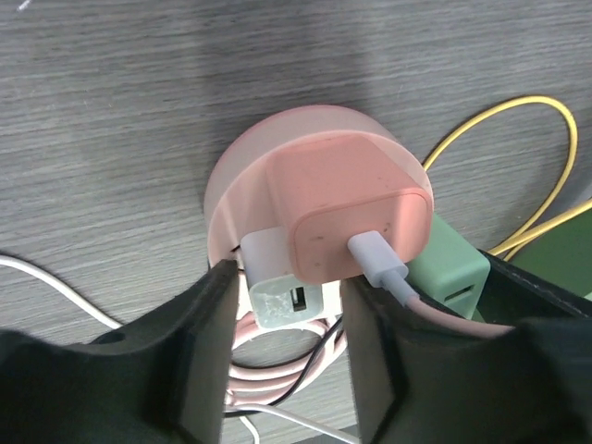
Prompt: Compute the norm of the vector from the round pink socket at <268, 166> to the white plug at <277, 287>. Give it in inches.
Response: 1.6

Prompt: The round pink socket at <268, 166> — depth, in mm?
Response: 125

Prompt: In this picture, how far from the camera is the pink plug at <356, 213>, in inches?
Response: 3.9

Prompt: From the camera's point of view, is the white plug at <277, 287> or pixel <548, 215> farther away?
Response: pixel <548, 215>

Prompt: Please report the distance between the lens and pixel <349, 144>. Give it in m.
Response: 0.124

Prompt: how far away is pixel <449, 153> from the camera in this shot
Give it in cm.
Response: 18.9

